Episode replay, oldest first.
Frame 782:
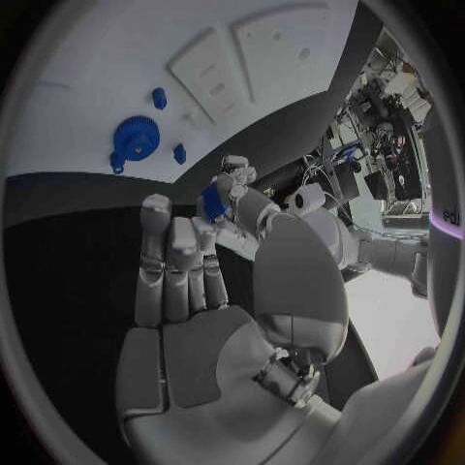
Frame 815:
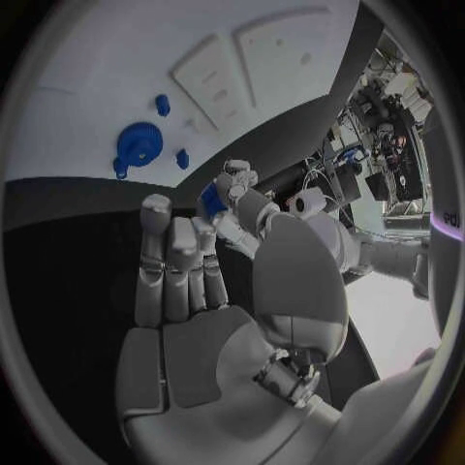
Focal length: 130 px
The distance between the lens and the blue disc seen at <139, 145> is 4.7 in.
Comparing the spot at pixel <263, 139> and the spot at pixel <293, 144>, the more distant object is the spot at pixel <293, 144>.
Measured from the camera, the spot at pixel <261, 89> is 5.3 in away.
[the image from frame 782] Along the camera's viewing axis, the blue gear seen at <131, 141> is 4.5 in out.
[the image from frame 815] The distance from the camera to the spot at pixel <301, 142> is 13.7 in.
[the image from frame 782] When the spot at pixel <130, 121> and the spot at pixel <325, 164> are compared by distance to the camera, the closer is the spot at pixel <130, 121>.
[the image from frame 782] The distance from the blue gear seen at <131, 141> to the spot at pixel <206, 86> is 4.0 in.
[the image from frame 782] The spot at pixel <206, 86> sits 4.3 in from the camera.
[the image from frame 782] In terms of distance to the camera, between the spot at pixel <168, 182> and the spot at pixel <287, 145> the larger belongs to the spot at pixel <287, 145>.
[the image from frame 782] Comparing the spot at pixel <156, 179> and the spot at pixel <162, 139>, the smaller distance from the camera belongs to the spot at pixel <162, 139>.
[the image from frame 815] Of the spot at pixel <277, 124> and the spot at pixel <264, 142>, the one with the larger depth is the spot at pixel <264, 142>.
